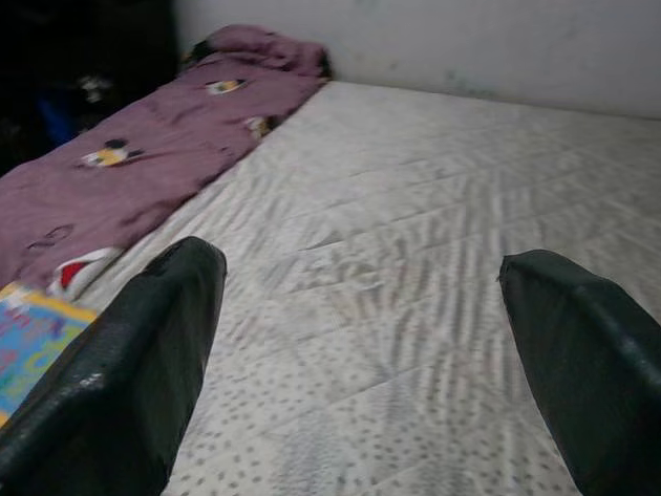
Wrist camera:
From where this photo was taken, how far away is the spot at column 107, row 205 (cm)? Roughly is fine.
78 centimetres.
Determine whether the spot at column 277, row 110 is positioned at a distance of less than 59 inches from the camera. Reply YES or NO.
YES.
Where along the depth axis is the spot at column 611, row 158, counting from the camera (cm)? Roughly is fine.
104 centimetres.
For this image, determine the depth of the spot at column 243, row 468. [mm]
440 millimetres.
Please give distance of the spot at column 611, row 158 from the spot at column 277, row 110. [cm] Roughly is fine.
84 centimetres.
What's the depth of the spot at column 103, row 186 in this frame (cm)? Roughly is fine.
85 centimetres.
